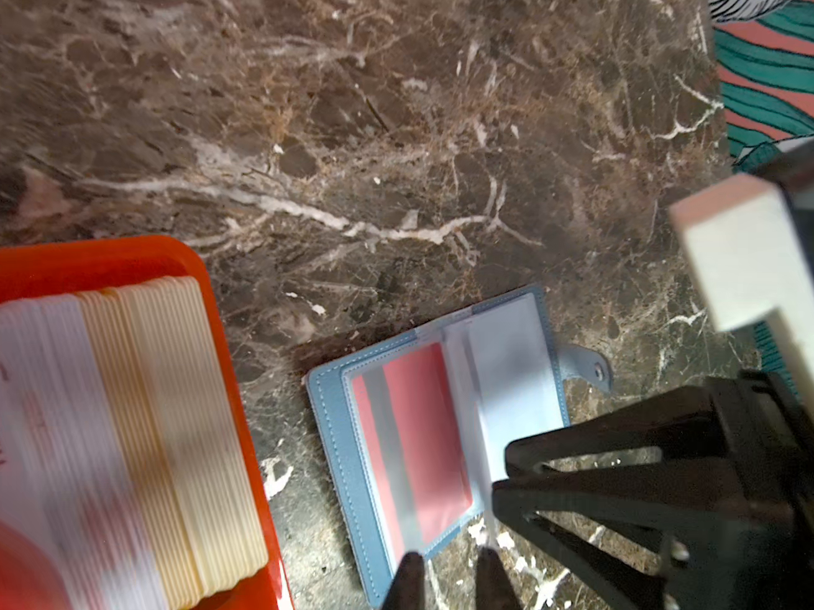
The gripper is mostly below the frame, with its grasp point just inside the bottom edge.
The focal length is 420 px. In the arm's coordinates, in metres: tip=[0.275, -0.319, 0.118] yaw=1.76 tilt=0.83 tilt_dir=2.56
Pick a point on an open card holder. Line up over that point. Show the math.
Open card holder: pixel (330, 425)
Going straight down, the gripper lands at: (292, 484)
Error right in the image ≈ 0.013 m
Error up in the image ≈ 0.023 m
Image right, in the arm's axes = (cos(yaw), sin(yaw)) = (cos(1.76), sin(1.76)) = (-0.188, 0.982)
Image up, in the arm's axes = (-sin(yaw), cos(yaw)) = (-0.982, -0.188)
Move = error right × image right + error up × image up = 0.013 × (-0.188, 0.982) + 0.023 × (-0.982, -0.188) = (-0.025, 0.008) m
New position = tip + move = (0.275, -0.319) + (-0.025, 0.008) = (0.250, -0.311) m
Length of the move = √((-0.025)² + 0.008²) = 0.026 m
Lined up before the move (within 0.02 m)? 0.026 ≥ 0.02, so no
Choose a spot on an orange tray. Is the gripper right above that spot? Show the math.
Orange tray: pixel (25, 264)
Going straight down, the gripper lands at: (292, 484)
Error right in the image ≈ -0.080 m
Error up in the image ≈ 0.068 m
Image right, in the arm's axes = (cos(yaw), sin(yaw)) = (cos(1.76), sin(1.76)) = (-0.188, 0.982)
Image up, in the arm's axes = (-sin(yaw), cos(yaw)) = (-0.982, -0.188)
Move = error right × image right + error up × image up = -0.080 × (-0.188, 0.982) + 0.068 × (-0.982, -0.188) = (-0.052, -0.091) m
New position = tip + move = (0.275, -0.319) + (-0.052, -0.091) = (0.223, -0.410) m
Length of the move = √((-0.052)² + (-0.091)²) = 0.105 m
Lined up (within 0.02 m)? 0.105 ≥ 0.02, so no
